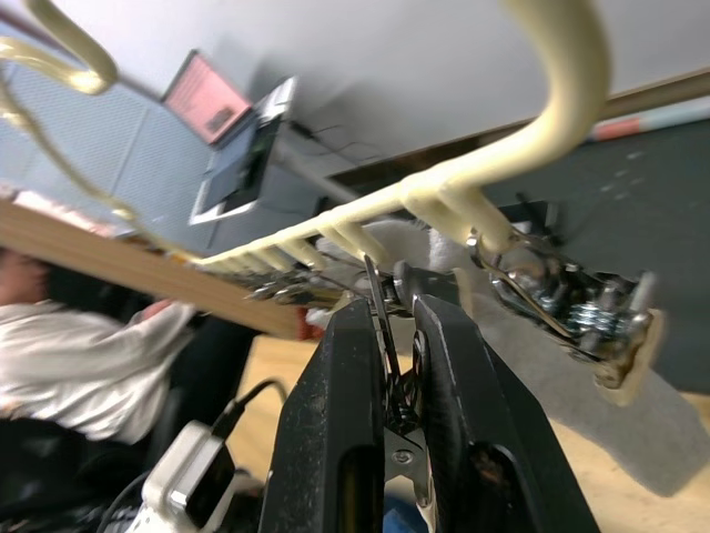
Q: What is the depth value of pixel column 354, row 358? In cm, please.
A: 7.2 cm
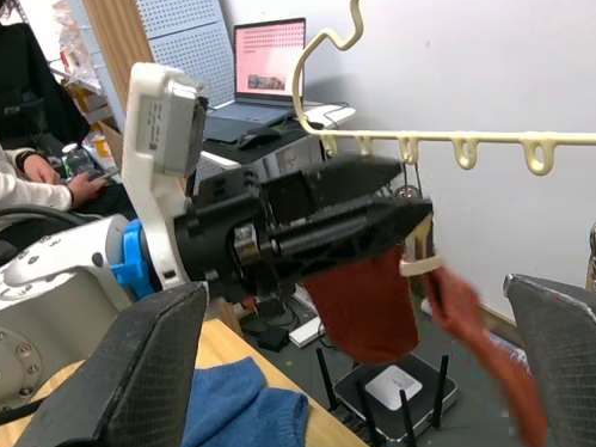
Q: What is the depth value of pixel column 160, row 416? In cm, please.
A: 7.5 cm
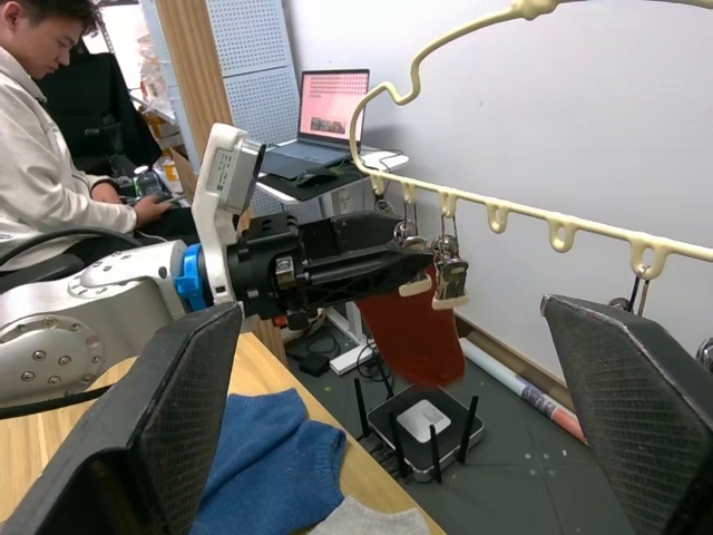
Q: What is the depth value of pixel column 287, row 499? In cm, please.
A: 38.0 cm
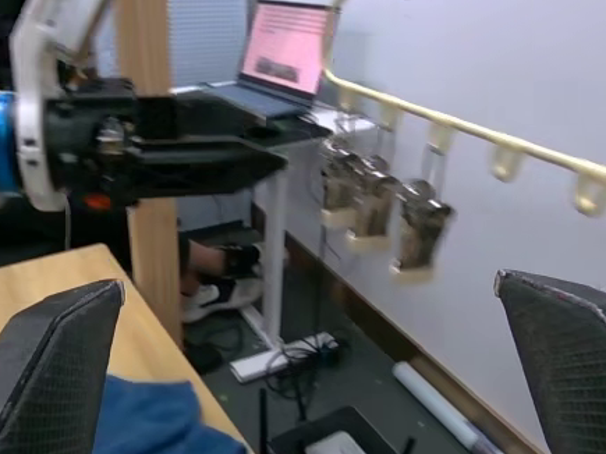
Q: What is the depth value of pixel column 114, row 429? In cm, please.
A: 41.8 cm
